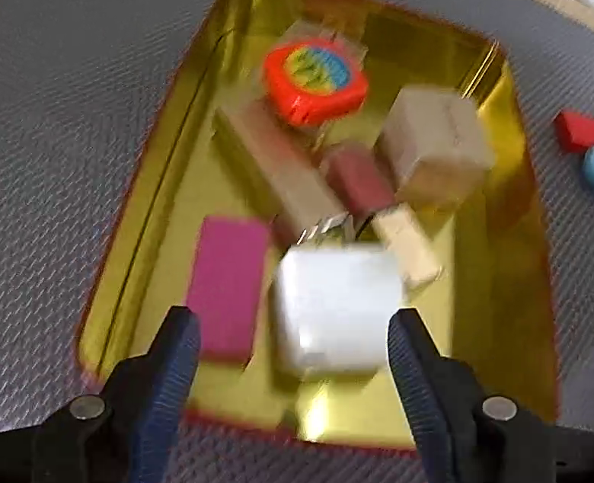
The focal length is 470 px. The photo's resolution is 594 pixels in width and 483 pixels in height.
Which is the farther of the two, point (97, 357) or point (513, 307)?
point (513, 307)

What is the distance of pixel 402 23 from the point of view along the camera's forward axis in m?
0.263

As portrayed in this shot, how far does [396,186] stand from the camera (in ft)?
0.753

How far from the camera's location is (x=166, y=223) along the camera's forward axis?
21.7 centimetres

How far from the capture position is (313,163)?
0.744 feet

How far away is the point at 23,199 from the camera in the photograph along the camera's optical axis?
0.210 m

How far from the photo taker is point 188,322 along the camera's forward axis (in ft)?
0.349

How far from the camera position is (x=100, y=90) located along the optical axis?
0.815ft

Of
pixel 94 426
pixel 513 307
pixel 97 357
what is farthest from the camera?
pixel 513 307

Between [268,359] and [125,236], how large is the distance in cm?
8.0

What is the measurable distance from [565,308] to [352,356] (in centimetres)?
15.0

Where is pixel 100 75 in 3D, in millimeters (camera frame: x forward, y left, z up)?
(254, 120, 99)

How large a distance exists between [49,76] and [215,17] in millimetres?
113

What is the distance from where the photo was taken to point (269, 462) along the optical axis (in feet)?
0.582

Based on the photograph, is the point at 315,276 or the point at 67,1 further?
the point at 67,1

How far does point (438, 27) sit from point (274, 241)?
0.549 ft

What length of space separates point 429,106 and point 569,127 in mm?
146

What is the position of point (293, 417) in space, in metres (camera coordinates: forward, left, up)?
(0.192, 0.001, -0.076)

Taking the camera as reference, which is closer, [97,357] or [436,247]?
[97,357]

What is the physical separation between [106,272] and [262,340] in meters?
0.076

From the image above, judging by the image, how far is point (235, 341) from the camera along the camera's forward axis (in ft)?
0.585

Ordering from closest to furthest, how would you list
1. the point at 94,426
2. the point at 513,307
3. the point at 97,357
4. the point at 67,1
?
the point at 94,426 < the point at 97,357 < the point at 513,307 < the point at 67,1

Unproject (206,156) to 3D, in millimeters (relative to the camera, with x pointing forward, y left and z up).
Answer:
(238, 47, 44)
